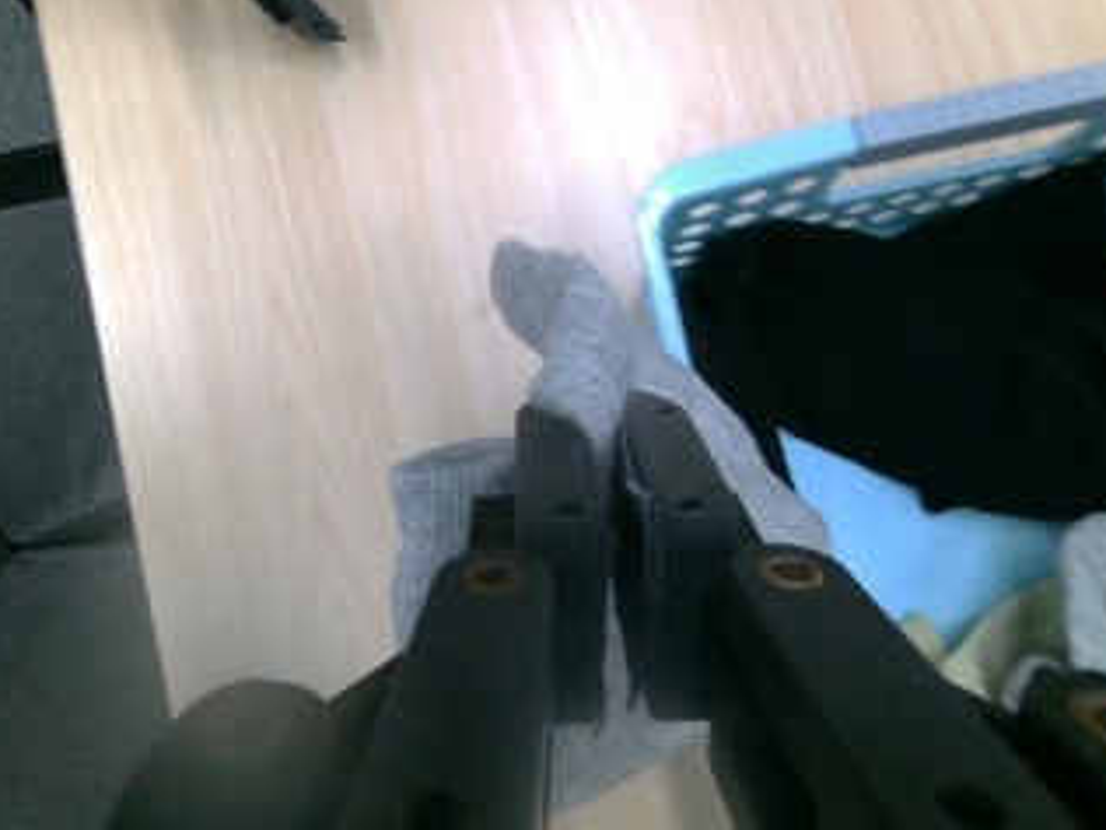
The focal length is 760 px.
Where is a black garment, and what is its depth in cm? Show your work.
Location: (946, 348)
Endpoints: (943, 219), (998, 508)
Apparent size = sqrt((998 - 943)**2 + (508 - 219)**2) = 294 px
Actual size ~ 10.6 cm
Distance = focal length * actual size / apparent size = 760 * 10.6 / 294 = 27.4 cm
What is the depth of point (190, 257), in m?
0.30
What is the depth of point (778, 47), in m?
0.30
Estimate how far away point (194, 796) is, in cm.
4.9
